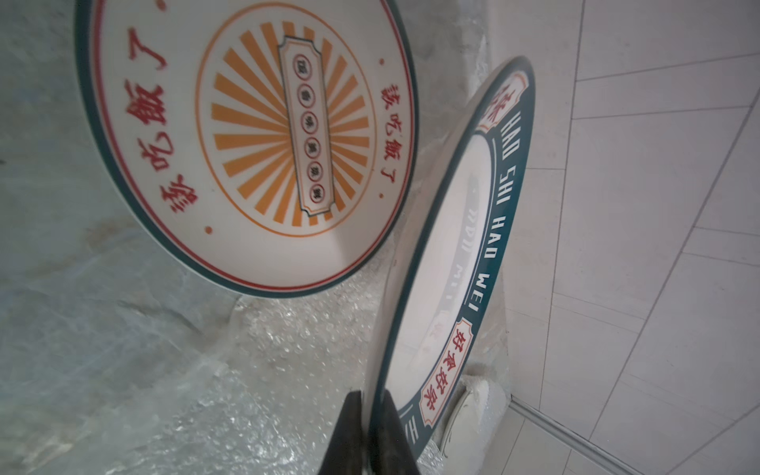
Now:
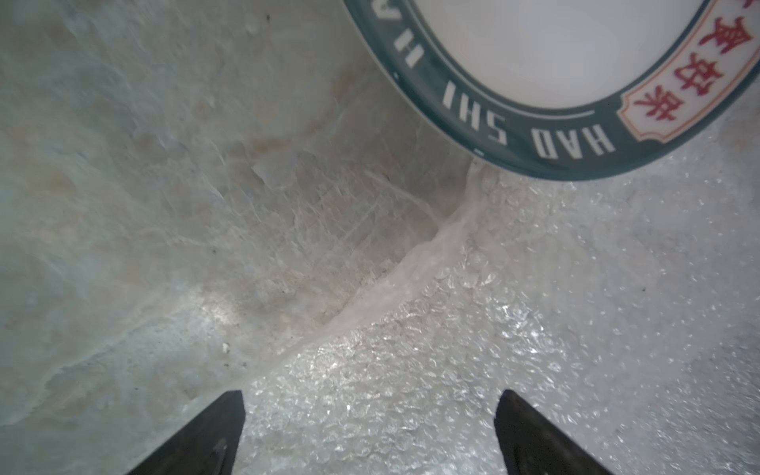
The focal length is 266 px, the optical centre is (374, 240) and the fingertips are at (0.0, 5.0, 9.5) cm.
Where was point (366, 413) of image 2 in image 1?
out of view
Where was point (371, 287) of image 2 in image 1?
[106, 414]
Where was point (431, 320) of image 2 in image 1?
[177, 438]
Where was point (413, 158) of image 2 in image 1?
[176, 297]
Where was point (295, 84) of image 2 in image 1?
[31, 226]
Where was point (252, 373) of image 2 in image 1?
out of view
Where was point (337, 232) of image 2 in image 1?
[64, 367]
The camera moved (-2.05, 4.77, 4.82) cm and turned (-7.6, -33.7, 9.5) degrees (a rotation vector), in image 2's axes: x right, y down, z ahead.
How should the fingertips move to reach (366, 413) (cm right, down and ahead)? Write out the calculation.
Match in image 1: out of view, so can't triangulate
Depth ≈ 14.3 cm
Right of the camera ≈ -0.4 cm
Down from the camera ≈ 8.7 cm
From the fingertips = (right, down, depth) - fingertips = (-0.4, 8.7, 14.3) - (0.0, 5.0, 9.5) = (-0.4, 3.7, 4.8) cm
Would the fingertips close on that exact spot? no
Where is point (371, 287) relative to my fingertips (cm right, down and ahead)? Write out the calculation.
Match in image 1: (106, 414)
Lens distortion: small, but non-square pixels can throw off triangulation
Depth ≈ 12.6 cm
Right of the camera = (x - centre x) * depth / focal length = (371 - 374) * 12.6 / 266 = -0.1 cm
Down from the camera = (y - centre y) * depth / focal length = (287 - 240) * 12.6 / 266 = 2.2 cm
From the fingertips = (right, down, depth) - fingertips = (-0.1, 2.2, 12.6) - (0.0, 5.0, 9.5) = (-0.1, -2.8, 3.1) cm
Would the fingertips close on that exact spot? no
